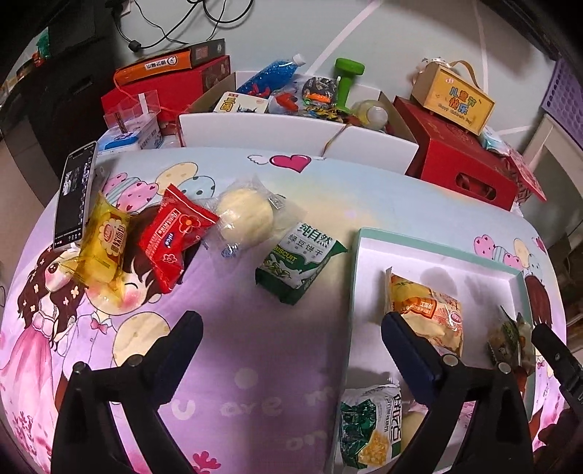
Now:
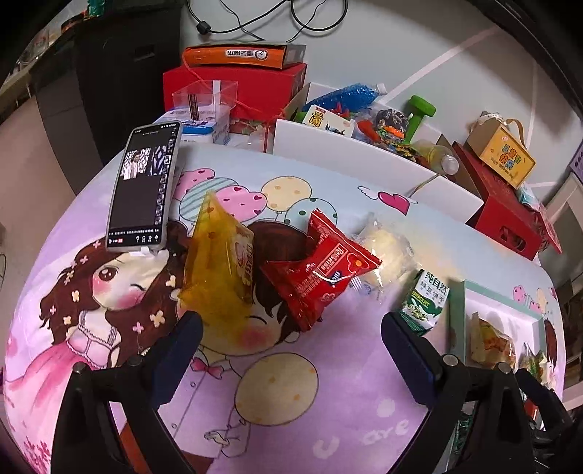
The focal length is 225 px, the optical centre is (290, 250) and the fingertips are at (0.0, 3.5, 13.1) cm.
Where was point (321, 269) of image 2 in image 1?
[158, 234]
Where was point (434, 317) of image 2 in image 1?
[301, 274]
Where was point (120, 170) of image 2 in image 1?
[61, 188]
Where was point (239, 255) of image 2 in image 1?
[107, 233]
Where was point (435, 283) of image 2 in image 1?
[313, 235]
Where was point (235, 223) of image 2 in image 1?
[112, 211]
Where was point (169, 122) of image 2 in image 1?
[93, 142]
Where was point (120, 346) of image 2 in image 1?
[58, 318]
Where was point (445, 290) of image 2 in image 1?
[327, 242]
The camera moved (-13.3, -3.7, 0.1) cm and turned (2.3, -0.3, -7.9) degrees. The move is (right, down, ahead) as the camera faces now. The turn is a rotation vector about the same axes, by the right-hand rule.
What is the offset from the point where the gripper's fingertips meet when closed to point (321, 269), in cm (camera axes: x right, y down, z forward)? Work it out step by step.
Match in image 1: (158, 234)
Lens distortion: too large to triangulate
Depth ≈ 16.8 cm
Right of the camera = (x − centre x) × depth ÷ focal length = (321 − 290) × 16.8 ÷ 225 = 2.3 cm
Down from the camera = (y − centre y) × depth ÷ focal length = (269 − 250) × 16.8 ÷ 225 = 1.4 cm
From the fingertips = (right, down, depth) − fingertips = (2.3, 1.4, 16.8) − (0.0, 3.5, 13.1) = (2.3, -2.1, 3.7) cm
Would the fingertips close on that exact spot? no
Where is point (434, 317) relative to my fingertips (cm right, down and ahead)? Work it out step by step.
Match in image 1: (301, 274)
Lens distortion: too large to triangulate
Depth ≈ 17.7 cm
Right of the camera ≈ 13.9 cm
Down from the camera ≈ 6.4 cm
From the fingertips = (right, down, depth) − fingertips = (13.9, 6.4, 17.7) − (0.0, 3.5, 13.1) = (13.9, 2.9, 4.6) cm
Would the fingertips close on that exact spot? no
